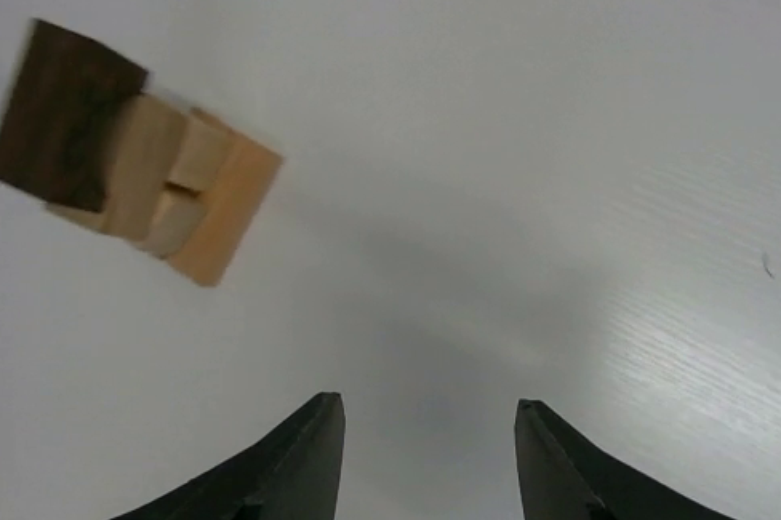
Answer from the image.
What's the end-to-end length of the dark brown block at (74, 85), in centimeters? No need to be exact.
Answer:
6 centimeters.
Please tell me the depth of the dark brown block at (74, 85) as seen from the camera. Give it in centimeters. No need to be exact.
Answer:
Close to 22 centimeters.
